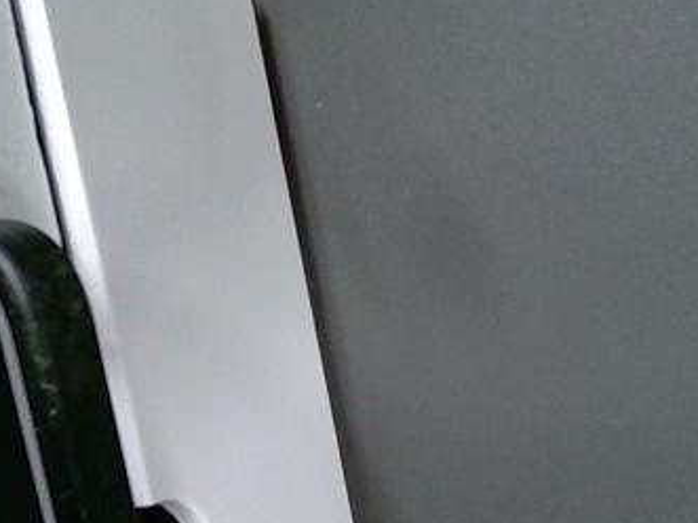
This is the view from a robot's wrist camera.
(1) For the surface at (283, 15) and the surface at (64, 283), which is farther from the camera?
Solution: surface at (283, 15)
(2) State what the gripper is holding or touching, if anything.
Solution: Nothing clearly visible
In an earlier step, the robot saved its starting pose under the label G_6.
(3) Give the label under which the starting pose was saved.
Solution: The starting pose was saved under the label G_6.
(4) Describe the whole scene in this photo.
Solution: A pale, flat panel with a straight edge runs at a slant down the left half of the photo, and a plain darker grey surface fills the right side. A rounded black object with a lighter stripe sits at the lower left edge. The view is close up and slightly grainy.
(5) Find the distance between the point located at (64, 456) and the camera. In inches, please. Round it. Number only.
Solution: 5
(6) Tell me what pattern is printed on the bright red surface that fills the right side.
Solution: The surface on the right is plain grey, not red, and has no visible printed pattern.
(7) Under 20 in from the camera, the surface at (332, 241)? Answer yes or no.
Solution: Yes.
